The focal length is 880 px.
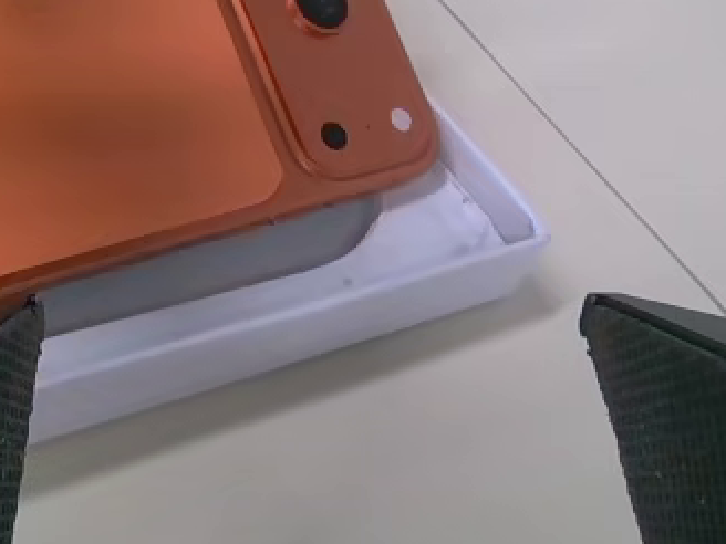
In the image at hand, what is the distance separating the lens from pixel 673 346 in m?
0.087

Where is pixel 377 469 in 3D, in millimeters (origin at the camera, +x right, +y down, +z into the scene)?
(3, 42, 188)

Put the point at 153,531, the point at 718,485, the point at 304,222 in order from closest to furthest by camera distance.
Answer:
1. the point at 718,485
2. the point at 153,531
3. the point at 304,222

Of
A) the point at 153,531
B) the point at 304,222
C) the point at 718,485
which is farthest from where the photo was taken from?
the point at 304,222

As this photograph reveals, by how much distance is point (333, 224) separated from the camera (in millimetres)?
227

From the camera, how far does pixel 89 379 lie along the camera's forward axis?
0.161 m

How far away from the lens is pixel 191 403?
7.16 inches

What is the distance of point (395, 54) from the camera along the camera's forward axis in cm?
22.7

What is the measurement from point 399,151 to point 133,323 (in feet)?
0.255

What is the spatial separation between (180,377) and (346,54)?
0.302ft

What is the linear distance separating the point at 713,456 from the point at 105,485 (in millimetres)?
118

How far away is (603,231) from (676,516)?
0.193m

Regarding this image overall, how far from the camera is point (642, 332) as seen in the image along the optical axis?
0.306ft

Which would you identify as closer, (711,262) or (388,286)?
(388,286)

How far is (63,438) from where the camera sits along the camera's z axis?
166mm

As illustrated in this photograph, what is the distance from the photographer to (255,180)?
0.627 feet

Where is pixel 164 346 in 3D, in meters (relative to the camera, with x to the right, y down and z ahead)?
(-0.039, 0.015, 0.170)

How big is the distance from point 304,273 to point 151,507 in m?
0.073

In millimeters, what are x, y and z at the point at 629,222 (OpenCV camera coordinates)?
(80, -15, 279)

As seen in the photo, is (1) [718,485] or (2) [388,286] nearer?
(1) [718,485]

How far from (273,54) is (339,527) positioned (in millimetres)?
108

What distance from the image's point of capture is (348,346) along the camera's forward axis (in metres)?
0.208

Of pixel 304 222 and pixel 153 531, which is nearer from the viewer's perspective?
pixel 153 531
